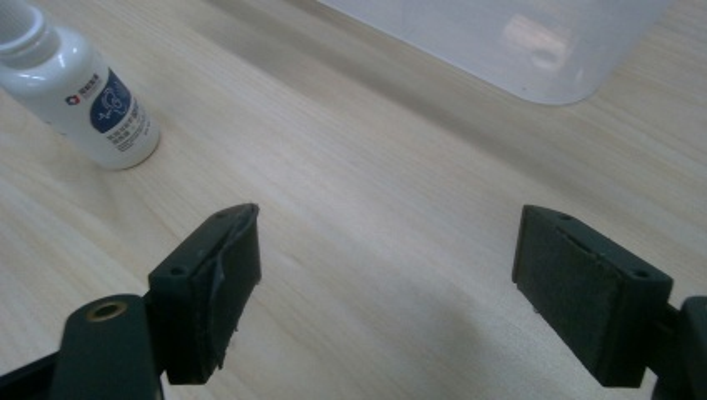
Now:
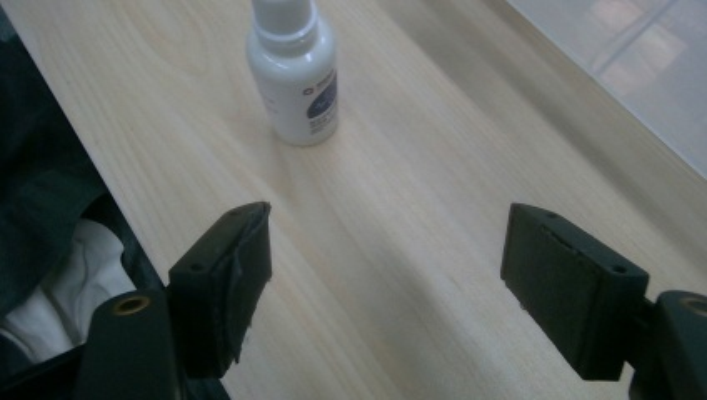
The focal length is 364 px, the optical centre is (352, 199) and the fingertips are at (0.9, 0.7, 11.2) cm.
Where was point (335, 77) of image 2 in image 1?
[120, 87]
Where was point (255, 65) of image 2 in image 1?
[9, 85]
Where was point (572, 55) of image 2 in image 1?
[380, 26]
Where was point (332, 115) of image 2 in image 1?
[138, 129]
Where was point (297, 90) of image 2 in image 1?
[58, 101]
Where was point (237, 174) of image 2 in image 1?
[61, 212]
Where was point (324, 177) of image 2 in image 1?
[153, 195]
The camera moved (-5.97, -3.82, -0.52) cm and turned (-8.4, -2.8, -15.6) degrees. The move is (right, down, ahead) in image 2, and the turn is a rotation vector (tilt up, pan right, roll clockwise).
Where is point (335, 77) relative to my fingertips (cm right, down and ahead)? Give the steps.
In image 1: (120, 87)
Lens distortion: small
Corrected for the turn = (120, 87) rotated by (8.4, 2.8, 15.6) degrees = (176, -30)
Disparity in x = 176 - 335 = -159 px
Pixels from centre = 176 - 352 = -176 px
Depth = (focal length × move right - pixels from centre × move ahead) / disparity = (364 × (-5.97) - (-176) × (-0.52)) / (-159) = (-2173.08 - 91.52) / (-159) = -2264.6 / (-159) = 14.2 cm
Right of the camera = (x - centre x) × depth / focal length = (335 - 352) × 14.2 / 364 = -0.7 cm
Down from the camera = (y - centre y) × depth / focal length = (77 - 199) × 14.2 / 364 = -4.8 cm
Offset = (right, down, depth) - fingertips = (-0.7, -4.8, 14.2) - (0.9, 0.7, 11.2) = (-1.6, -5.5, 3.0) cm
Would the fingertips close on that exact spot? no
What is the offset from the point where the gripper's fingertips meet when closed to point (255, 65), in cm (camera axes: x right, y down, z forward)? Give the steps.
In image 1: (9, 85)
Lens distortion: small
Corrected for the turn = (9, 85) rotated by (8.4, 2.8, 15.6) degrees = (68, -61)
Disparity in x = 68 - 255 = -187 px
Pixels from centre = 68 - 352 = -284 px
Depth = (focal length × move right - pixels from centre × move ahead) / disparity = (364 × (-5.97) - (-284) × (-0.52)) / (-187) = (-2173.08 - 147.68) / (-187) = -2320.76 / (-187) = 12.4 cm
Right of the camera = (x - centre x) × depth / focal length = (255 - 352) × 12.4 / 364 = -3.3 cm
Down from the camera = (y - centre y) × depth / focal length = (65 - 199) × 12.4 / 364 = -4.6 cm
Offset = (right, down, depth) - fingertips = (-3.3, -4.6, 12.4) - (0.9, 0.7, 11.2) = (-4.2, -5.3, 1.2) cm
Would the fingertips close on that exact spot? no
